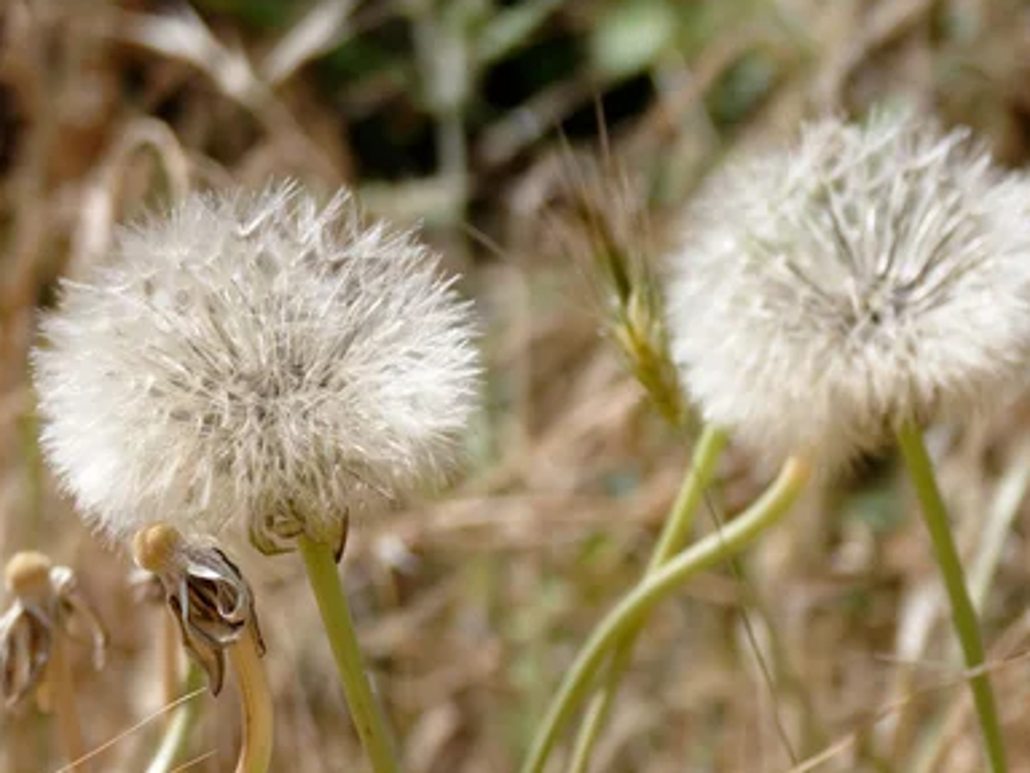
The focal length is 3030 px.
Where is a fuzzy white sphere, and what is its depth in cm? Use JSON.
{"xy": [256, 369], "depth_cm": 37.1}
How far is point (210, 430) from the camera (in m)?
0.367
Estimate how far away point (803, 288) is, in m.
0.442
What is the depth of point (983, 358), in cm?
42.2
